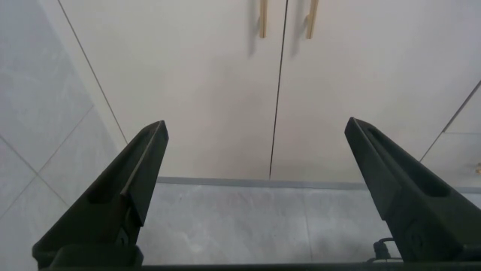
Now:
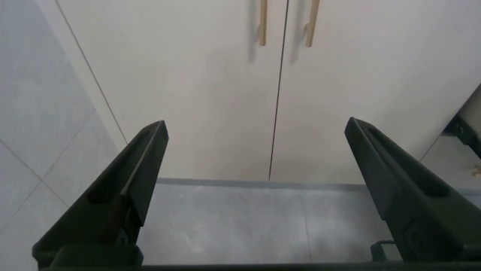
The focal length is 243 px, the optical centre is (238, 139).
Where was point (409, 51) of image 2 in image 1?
[410, 44]
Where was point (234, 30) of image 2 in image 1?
[234, 23]
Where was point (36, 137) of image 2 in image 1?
[33, 130]
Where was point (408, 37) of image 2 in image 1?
[409, 29]
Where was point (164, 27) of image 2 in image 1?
[164, 20]
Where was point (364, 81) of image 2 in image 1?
[365, 75]
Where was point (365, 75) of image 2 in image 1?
[366, 69]
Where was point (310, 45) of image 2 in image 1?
[310, 37]
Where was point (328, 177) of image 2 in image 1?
[328, 175]
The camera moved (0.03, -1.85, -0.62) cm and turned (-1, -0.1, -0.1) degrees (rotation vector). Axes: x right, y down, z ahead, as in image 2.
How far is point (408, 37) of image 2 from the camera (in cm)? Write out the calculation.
Same point in image 1: (409, 29)
Lens distortion: too large to triangulate
Estimated depth ≈ 39.8 cm
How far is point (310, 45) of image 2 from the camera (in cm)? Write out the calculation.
Same point in image 1: (310, 37)
Lens distortion: small
With the camera's turn undone = (310, 37) rotated by (1, 0.1, 0.1) degrees = (311, 32)
Shift in y = 32 - 45 = -13 px
Pixels from centre = 32 - 139 = -107 px
Depth = (focal length × move down - pixels from centre × move ahead) / shift = (243 × (-1.85) - (-107) × (-0.62)) / (-13) = (-449.55 - 66.34) / (-13) = -515.89 / (-13) = 39.7 cm
